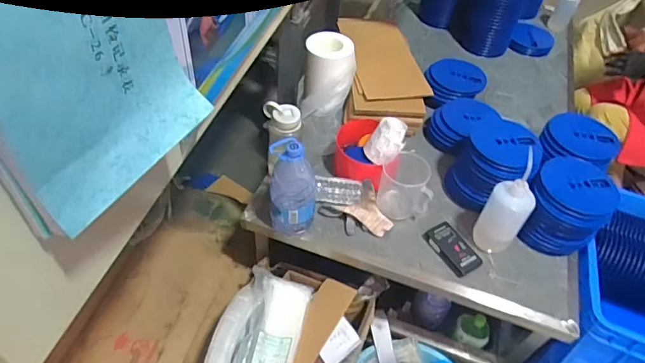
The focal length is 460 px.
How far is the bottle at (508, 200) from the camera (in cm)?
100.3
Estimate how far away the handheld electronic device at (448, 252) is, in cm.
105.7
